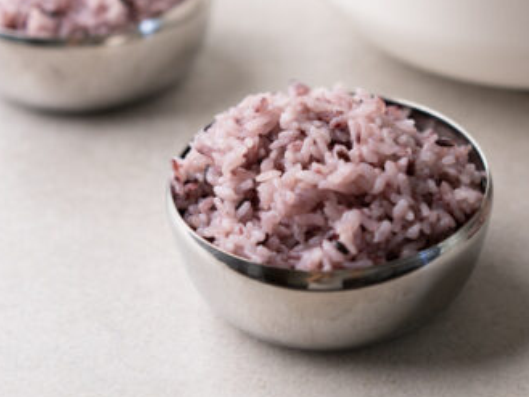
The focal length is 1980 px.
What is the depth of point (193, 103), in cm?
86.2
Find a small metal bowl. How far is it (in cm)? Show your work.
Location: (338, 290)
Edge pixels: (213, 306), (483, 241)
Apparent span = sqrt((483 - 213)^2 + (306 - 241)^2) = 278 px
Actual span ≈ 9.4 cm
Distance = focal length * actual span / apparent span = 1980 * 9.4 / 278 = 66.9 cm
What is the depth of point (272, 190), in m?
0.671
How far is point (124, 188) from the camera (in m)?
0.799
